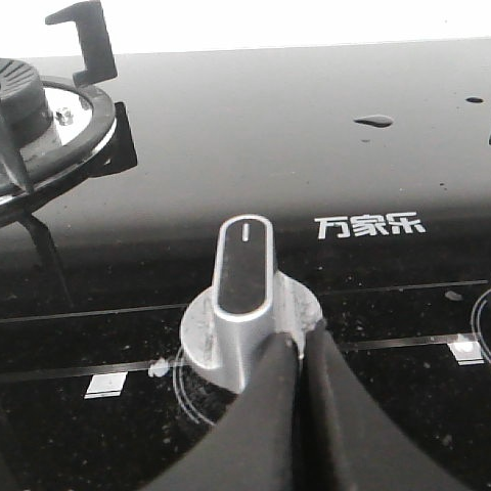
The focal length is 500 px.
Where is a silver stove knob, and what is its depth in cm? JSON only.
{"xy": [252, 302], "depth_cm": 12.8}
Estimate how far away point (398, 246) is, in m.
0.211
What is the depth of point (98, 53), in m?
0.336
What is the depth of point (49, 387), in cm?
15.7
